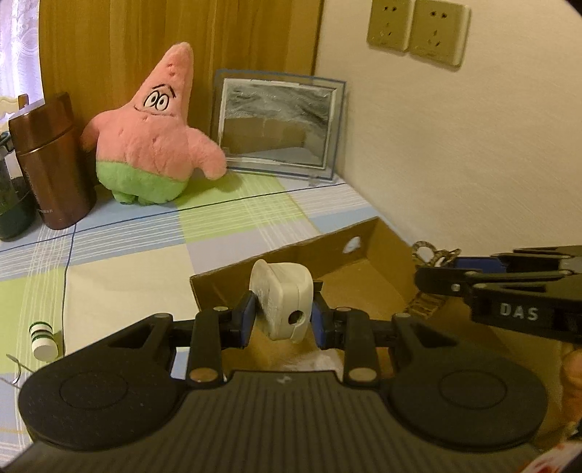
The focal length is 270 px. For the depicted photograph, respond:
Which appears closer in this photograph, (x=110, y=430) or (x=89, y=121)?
(x=110, y=430)

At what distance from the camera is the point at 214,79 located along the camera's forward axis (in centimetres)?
39.8

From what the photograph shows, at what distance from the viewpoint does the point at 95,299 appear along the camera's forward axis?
24.6cm

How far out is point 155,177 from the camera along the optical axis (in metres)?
0.331

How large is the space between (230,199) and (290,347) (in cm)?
24.4

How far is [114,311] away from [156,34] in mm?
399

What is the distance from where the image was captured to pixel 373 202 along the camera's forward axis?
1.420ft

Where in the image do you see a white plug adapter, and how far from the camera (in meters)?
(282, 299), 0.133 meters

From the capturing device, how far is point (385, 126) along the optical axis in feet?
1.200

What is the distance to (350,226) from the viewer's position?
27.9 cm

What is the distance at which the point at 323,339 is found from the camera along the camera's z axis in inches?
4.09

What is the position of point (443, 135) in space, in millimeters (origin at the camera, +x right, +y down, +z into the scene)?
(199, -118, 280)

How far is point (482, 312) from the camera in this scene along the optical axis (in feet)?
0.331

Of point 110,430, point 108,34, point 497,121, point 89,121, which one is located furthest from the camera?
point 89,121

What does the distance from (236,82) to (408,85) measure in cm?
27.0

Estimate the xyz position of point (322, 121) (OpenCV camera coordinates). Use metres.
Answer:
(0.064, -0.179, 0.416)

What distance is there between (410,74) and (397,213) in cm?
20.8

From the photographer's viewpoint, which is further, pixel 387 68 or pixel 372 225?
pixel 387 68
